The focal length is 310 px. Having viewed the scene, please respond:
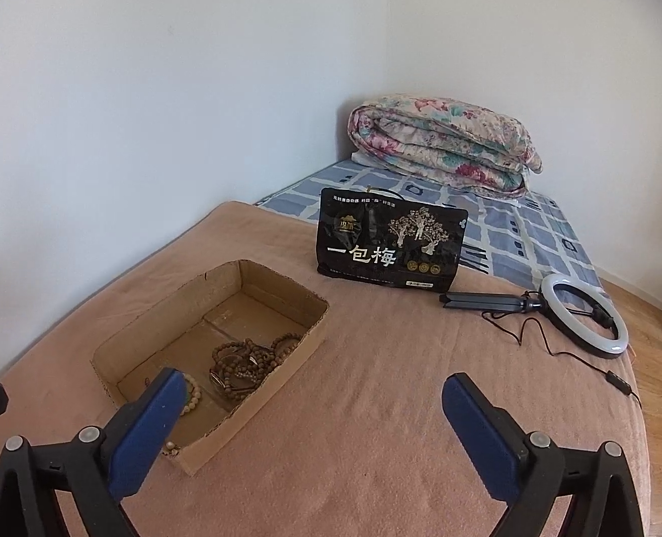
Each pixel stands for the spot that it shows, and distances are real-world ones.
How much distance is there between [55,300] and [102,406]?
235mm

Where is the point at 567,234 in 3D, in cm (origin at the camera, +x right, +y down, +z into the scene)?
(89.4, -13.7, 91.4)

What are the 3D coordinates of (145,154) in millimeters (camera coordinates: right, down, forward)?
(-335, -213, 464)

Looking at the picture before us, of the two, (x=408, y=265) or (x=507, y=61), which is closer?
(x=408, y=265)

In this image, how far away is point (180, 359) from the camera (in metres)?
0.348

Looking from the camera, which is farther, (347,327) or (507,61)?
(507,61)

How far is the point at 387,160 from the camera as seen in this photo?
112.9cm

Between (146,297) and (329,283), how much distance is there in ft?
1.015

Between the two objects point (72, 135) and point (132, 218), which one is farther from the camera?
point (132, 218)

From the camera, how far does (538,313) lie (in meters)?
0.493

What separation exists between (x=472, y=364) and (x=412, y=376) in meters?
0.098

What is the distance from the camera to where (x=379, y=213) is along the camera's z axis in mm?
477

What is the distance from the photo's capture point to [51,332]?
33.9 cm

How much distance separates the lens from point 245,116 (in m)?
0.672

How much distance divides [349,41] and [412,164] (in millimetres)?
568

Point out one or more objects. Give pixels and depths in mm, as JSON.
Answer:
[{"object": "box", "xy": [259, 401], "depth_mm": 290}, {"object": "black snack bag", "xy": [392, 245], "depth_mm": 496}]

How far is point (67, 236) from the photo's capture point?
0.364 meters

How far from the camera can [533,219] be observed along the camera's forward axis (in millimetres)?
968
